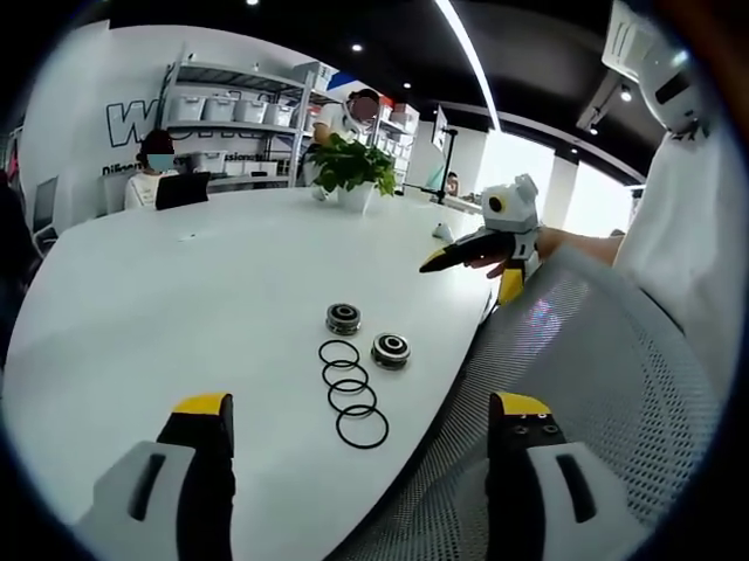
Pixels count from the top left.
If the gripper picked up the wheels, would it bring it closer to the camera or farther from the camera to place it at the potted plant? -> farther
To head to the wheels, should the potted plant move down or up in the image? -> down
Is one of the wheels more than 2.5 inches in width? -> no
